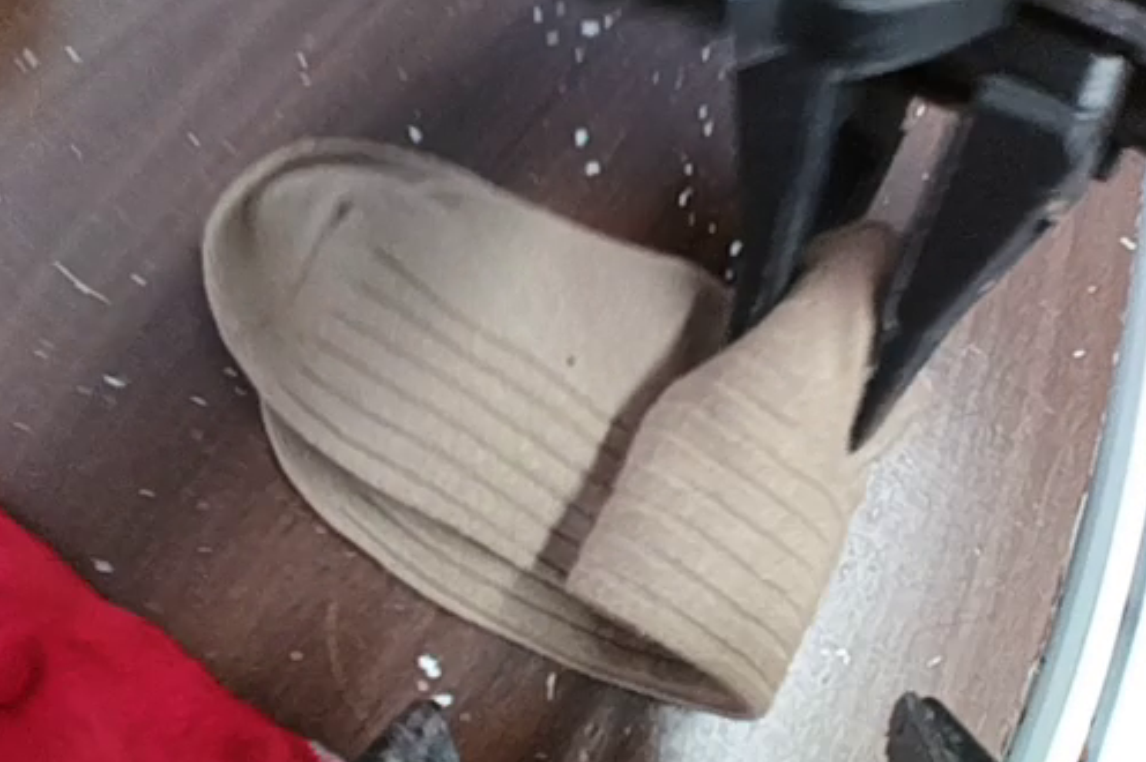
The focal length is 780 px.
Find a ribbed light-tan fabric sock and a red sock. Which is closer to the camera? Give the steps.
Ribbed light-tan fabric sock: pixel (509, 400), depth ≈ 14.9 cm
Red sock: pixel (72, 746), depth ≈ 10.1 cm
Compare the depths: 10.1 < 14.9
Closer: red sock
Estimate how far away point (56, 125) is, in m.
0.155
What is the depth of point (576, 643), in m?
0.142
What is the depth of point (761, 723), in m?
0.146
